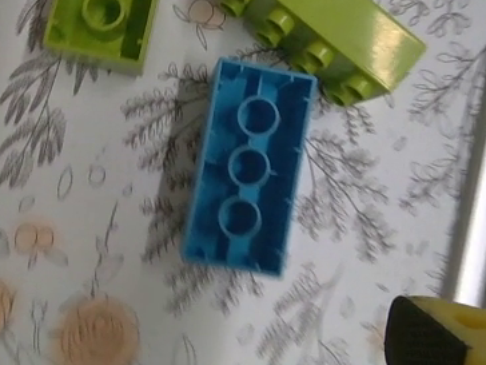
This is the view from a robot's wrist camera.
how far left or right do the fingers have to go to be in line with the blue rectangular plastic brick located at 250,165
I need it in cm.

Estimate: 2 cm right.

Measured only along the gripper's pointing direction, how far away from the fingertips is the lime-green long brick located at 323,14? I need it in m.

That'd be 0.09 m.

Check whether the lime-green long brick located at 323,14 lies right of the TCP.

Yep

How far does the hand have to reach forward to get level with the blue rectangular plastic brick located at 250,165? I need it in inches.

Still 3 in.

